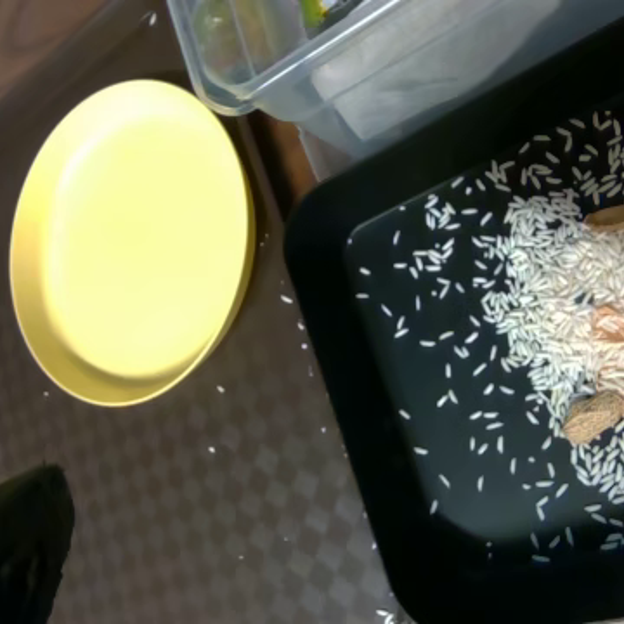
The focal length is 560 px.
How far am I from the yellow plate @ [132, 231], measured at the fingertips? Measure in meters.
Distance is 0.279 meters.

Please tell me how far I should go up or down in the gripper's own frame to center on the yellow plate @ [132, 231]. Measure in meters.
Move the gripper 0.025 meters down.

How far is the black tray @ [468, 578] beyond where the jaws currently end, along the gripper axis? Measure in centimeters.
Looks like 9.8 centimeters.

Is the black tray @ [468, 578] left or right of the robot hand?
Should be right.

